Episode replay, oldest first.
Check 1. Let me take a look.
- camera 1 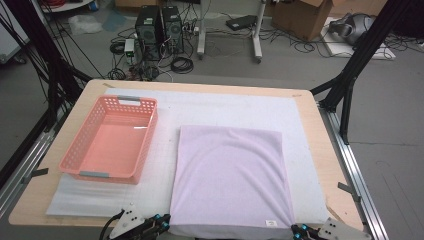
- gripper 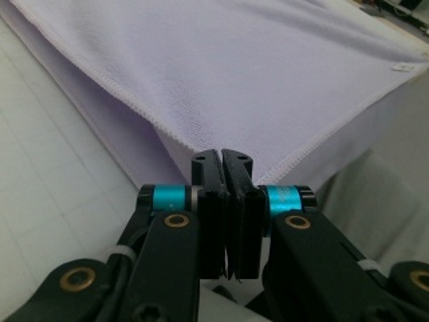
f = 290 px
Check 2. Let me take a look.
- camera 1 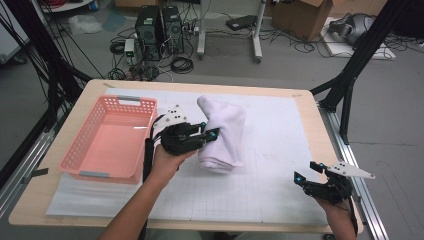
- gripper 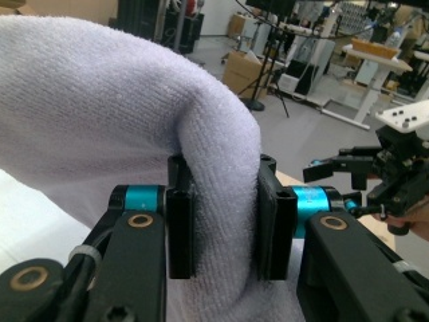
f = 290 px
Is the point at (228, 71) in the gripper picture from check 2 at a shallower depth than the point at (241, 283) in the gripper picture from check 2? no
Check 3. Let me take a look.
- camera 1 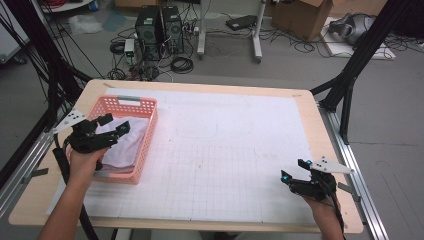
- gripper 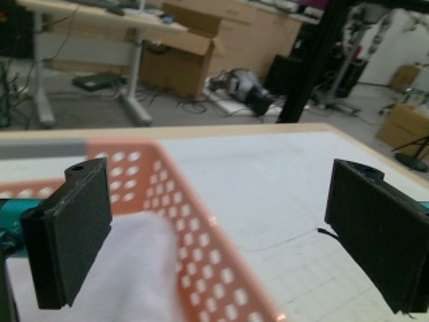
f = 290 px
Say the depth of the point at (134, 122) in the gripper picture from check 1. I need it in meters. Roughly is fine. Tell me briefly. 0.17m, roughly.
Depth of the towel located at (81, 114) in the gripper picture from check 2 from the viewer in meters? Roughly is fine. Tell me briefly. Maybe 0.08m.
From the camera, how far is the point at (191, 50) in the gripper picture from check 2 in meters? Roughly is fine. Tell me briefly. The point at (191, 50) in the gripper picture from check 2 sits about 3.96m away.
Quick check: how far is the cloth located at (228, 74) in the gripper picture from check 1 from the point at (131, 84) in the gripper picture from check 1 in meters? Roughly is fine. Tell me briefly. About 0.08m.
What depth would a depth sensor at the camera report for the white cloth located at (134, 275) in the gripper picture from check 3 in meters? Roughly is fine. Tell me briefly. Its depth is about 0.22m.
